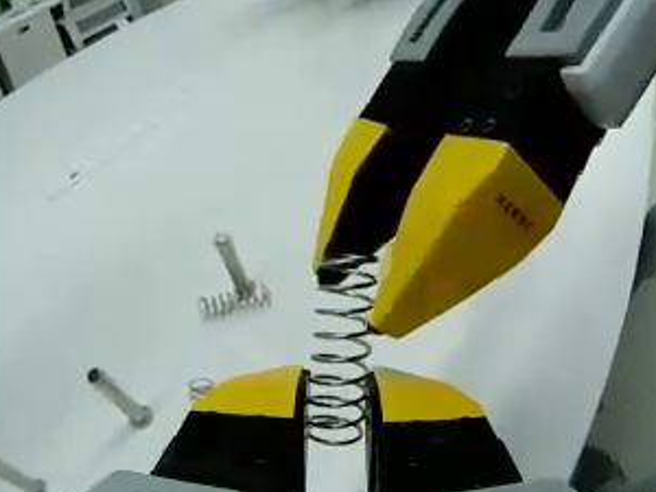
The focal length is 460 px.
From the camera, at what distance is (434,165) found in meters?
0.10

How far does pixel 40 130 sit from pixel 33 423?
56.8 centimetres

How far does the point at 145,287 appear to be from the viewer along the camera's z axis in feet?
1.19

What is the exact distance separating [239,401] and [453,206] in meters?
0.06

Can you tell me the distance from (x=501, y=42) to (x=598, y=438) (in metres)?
0.23

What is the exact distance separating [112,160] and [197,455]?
53.3 centimetres

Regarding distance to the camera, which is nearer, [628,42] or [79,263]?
[628,42]

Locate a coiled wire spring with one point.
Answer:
[342,324]

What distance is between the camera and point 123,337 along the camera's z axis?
0.33 m

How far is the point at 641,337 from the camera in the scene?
0.25m

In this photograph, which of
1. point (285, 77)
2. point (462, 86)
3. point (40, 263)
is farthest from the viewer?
point (285, 77)

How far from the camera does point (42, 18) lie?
2207 mm

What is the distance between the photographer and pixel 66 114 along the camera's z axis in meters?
0.68

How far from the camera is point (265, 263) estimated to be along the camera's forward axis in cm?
36.2

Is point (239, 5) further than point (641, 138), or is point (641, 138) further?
point (239, 5)

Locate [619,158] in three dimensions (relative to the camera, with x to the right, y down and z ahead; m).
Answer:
(0.270, -0.070, 0.361)

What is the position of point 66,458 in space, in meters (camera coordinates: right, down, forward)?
(-0.177, 0.154, 0.259)

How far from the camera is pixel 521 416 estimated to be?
0.775ft
